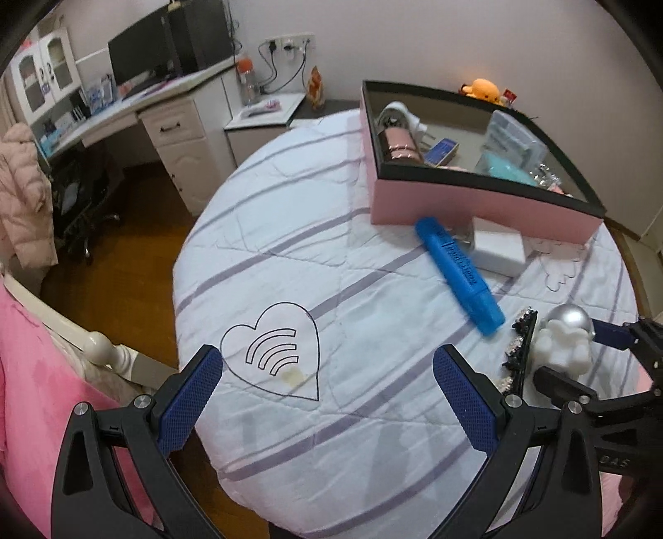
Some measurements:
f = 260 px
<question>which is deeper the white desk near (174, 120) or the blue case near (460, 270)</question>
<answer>the white desk</answer>
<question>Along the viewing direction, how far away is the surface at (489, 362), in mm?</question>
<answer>approx. 136 mm</answer>
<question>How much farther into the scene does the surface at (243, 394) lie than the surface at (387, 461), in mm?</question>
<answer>approx. 25 mm</answer>
